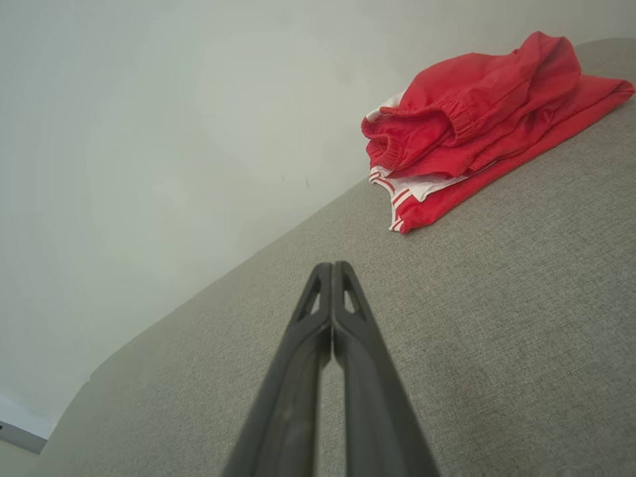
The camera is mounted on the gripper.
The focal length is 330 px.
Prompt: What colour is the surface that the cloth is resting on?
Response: Grey

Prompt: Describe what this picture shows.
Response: A dark gripper points across a grey textured surface towards a crumpled pile of red and white clothing, with a pale wall behind.

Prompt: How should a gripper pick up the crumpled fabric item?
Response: Pinch a raised fold of the cloth firmly and lift slowly so it doesn't slip out or drag.

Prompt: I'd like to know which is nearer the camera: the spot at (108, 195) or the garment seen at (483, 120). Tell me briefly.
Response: Closer: the garment seen at (483, 120)

